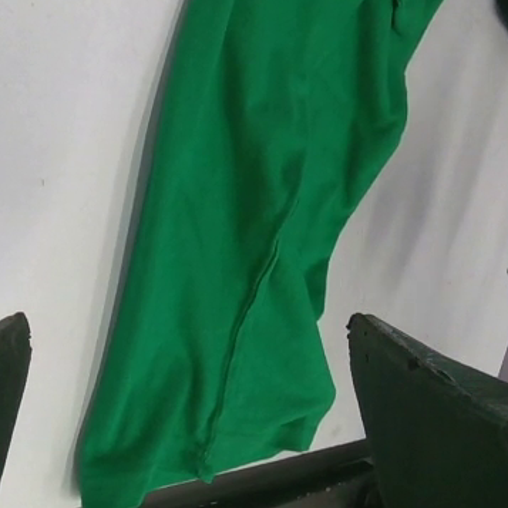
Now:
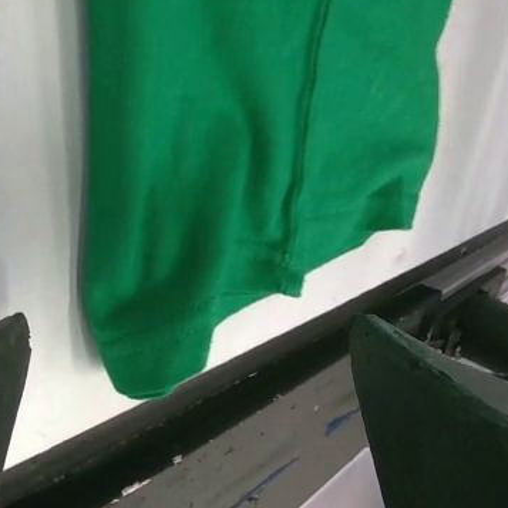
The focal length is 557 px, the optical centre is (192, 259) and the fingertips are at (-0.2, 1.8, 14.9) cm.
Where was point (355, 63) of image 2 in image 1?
[267, 346]
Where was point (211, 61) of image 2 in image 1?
[178, 332]
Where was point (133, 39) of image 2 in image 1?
[141, 314]
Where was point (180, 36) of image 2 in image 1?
[164, 316]
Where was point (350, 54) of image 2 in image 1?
[262, 341]
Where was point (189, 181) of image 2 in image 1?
[154, 392]
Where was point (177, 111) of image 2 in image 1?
[154, 354]
